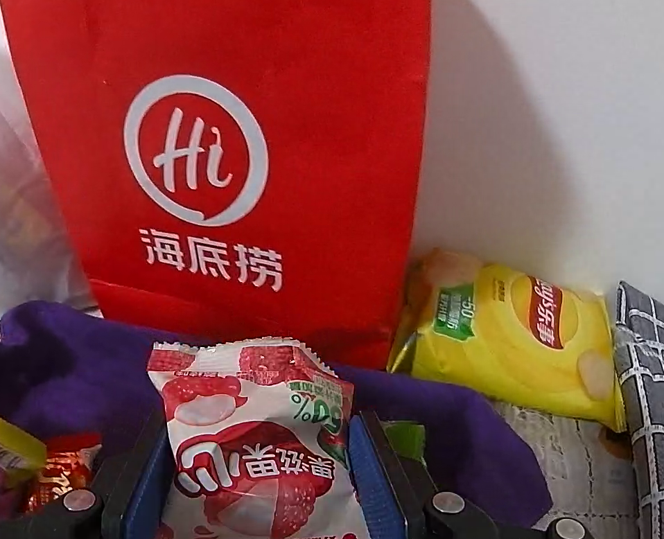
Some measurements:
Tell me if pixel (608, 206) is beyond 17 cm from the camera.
yes
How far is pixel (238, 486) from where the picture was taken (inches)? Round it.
approx. 3 in
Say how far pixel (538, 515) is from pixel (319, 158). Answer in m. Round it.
approx. 0.22 m
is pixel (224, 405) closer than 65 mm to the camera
no
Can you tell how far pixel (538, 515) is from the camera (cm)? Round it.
approx. 19 cm
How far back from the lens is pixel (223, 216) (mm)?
approx. 219 mm
